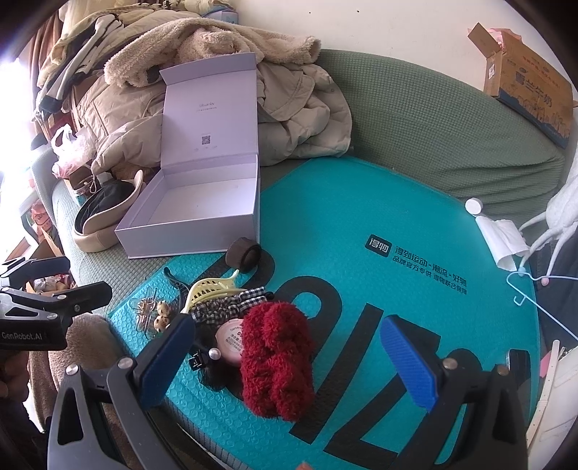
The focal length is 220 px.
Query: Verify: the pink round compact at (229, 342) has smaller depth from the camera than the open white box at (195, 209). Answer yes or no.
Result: Yes.
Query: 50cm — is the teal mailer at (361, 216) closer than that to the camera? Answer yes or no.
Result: Yes.
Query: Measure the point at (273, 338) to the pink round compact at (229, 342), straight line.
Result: 57mm.
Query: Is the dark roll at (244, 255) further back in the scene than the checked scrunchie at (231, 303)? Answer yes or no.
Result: Yes.
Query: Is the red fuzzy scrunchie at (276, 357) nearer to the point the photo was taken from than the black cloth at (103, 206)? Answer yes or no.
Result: Yes.
